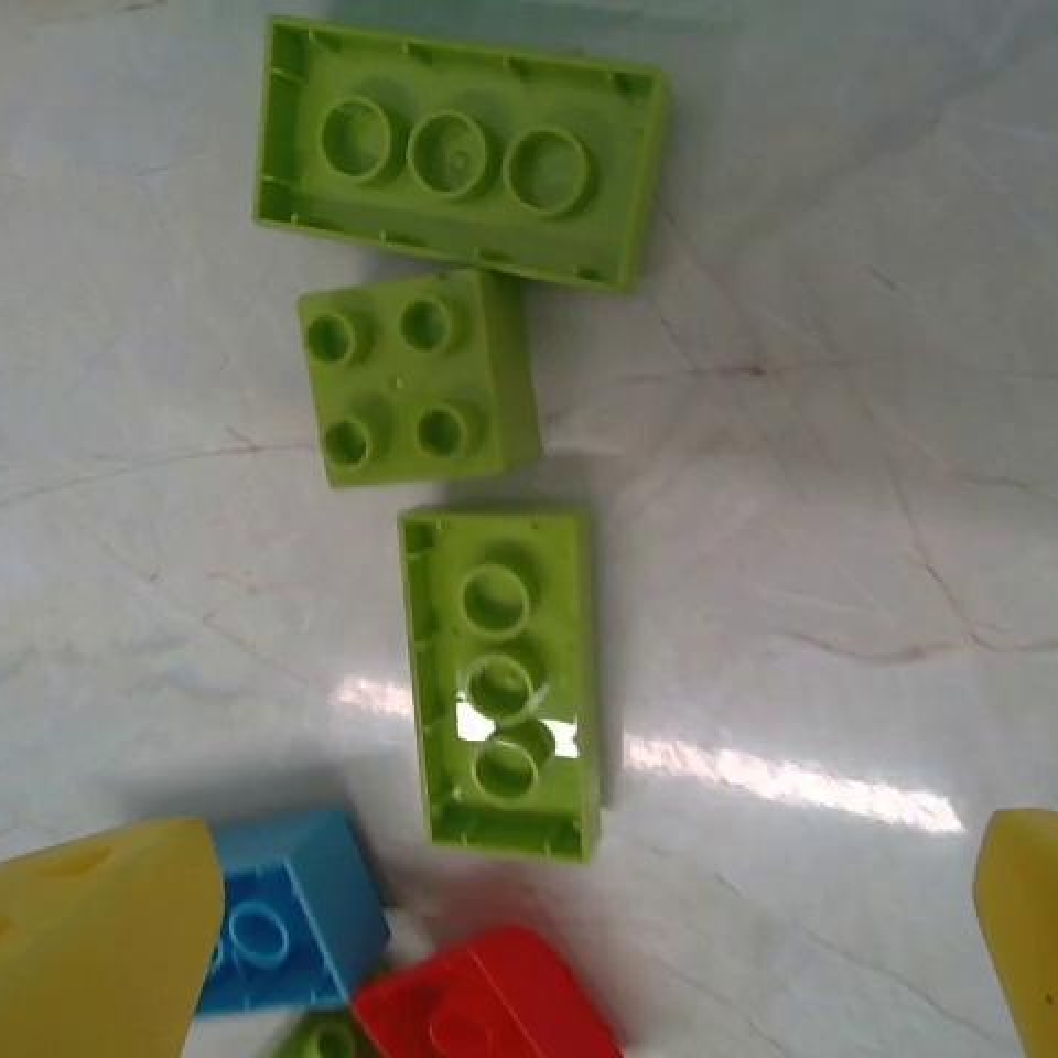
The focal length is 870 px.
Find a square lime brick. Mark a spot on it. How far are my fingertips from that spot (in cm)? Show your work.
Where the fingertips would meet: at (594, 858), depth ≈ 9.3 cm
Square lime brick: at (419, 373), depth ≈ 13.6 cm
Forward = object depth − fingertip depth = 13.6 − 9.3 = 4.3 cm
Right of the fingertips ≈ -2.7 cm
Down from the fingertips ≈ -6.0 cm
Distance = √(forward² + right² + down²) = √(4.3² + (-2.7)² + (-6.0)²) = 7.9 cm
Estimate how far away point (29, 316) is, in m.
0.174
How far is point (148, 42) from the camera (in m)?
0.154
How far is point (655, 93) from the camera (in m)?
0.122
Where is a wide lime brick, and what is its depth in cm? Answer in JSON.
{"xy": [463, 150], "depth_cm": 13.5}
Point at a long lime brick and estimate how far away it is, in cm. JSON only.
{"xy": [505, 673], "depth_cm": 15.5}
